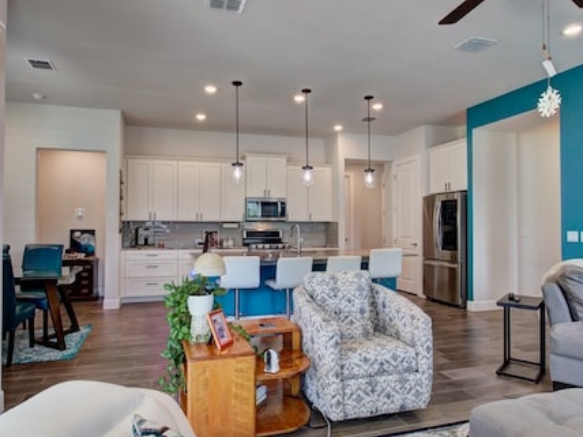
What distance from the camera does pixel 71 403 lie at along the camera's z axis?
2.79 feet

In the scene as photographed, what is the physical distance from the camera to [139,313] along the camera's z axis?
5.29 m

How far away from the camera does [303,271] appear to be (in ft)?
12.7

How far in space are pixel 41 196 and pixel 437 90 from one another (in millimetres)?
6330

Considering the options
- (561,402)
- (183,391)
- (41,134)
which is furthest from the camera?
(41,134)

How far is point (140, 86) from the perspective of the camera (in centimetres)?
463

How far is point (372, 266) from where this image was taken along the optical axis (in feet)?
13.8

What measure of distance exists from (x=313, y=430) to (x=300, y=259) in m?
1.74

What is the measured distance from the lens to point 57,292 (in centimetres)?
400

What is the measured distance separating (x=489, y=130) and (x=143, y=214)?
538 cm

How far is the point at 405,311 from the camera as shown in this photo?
103 inches

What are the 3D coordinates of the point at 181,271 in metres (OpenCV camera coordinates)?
(-1.76, 0.85, 6.20)

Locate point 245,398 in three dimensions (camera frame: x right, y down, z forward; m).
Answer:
(-0.23, 0.91, 1.96)

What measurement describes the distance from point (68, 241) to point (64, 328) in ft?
8.37

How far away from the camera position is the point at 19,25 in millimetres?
3210

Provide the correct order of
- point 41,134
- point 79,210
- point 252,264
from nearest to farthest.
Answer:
1. point 252,264
2. point 41,134
3. point 79,210

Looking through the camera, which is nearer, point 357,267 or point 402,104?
point 357,267

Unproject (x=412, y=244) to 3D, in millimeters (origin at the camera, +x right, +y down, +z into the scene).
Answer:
(2053, 442, 6661)

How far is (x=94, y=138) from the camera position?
5.49 metres

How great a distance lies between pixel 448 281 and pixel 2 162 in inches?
218

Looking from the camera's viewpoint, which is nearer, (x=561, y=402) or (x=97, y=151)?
(x=561, y=402)

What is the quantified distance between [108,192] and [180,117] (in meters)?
1.57

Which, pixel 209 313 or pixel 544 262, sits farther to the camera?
pixel 544 262
